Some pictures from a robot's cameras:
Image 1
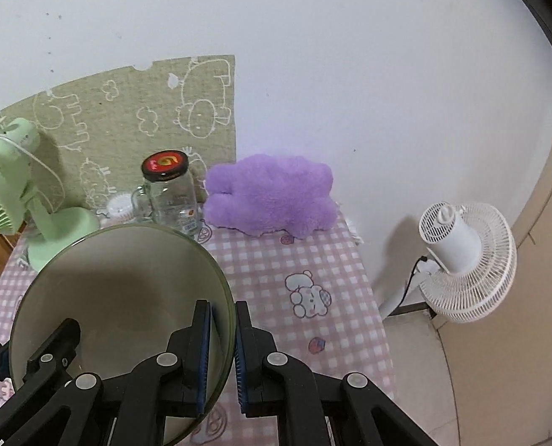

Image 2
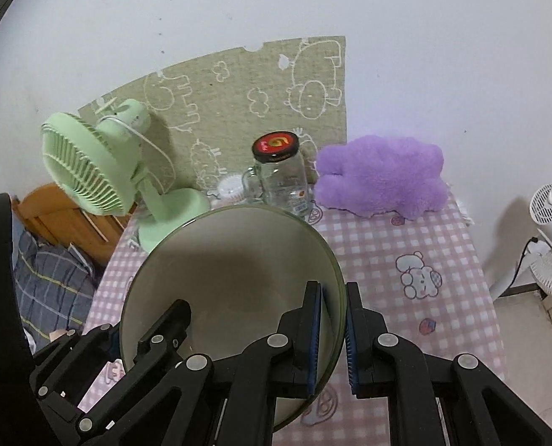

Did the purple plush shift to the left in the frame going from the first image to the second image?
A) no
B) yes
A) no
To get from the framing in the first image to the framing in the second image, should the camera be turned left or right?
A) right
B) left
B) left
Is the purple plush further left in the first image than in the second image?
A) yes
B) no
A) yes
